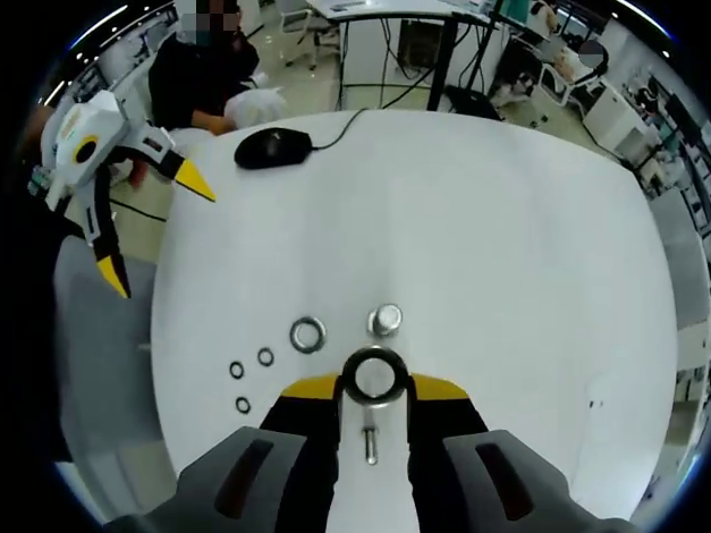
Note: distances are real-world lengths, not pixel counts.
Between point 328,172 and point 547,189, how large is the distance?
0.327m

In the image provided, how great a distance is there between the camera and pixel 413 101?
1353 millimetres

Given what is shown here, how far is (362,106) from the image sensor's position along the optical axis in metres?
1.338

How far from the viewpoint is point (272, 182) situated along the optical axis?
276 mm

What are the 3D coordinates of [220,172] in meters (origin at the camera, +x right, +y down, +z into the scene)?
(-0.194, -0.134, 0.288)

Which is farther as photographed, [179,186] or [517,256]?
[179,186]

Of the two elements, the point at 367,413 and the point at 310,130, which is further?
the point at 310,130

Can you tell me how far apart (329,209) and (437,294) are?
0.146m

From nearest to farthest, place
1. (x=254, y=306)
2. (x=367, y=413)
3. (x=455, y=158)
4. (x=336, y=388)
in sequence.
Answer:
(x=336, y=388) → (x=367, y=413) → (x=254, y=306) → (x=455, y=158)

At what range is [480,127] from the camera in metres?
0.307

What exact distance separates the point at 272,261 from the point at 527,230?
1.013 feet

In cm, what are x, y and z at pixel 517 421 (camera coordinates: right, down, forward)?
(17.6, 17.0, 17.8)

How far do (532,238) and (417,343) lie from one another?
7.88 inches

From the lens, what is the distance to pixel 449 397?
0.078 meters

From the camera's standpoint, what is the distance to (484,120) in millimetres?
313

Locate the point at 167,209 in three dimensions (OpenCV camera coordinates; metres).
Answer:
(-0.287, -0.088, 0.276)

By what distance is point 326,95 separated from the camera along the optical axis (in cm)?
141.0

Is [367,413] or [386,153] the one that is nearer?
[367,413]

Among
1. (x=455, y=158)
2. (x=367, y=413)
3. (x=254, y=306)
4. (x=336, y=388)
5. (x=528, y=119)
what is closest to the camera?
(x=336, y=388)

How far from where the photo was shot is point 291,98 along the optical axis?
142.8 cm

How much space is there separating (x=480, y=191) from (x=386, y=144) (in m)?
0.137

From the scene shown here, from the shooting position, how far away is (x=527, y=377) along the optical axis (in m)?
0.194

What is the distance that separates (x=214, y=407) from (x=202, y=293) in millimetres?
129
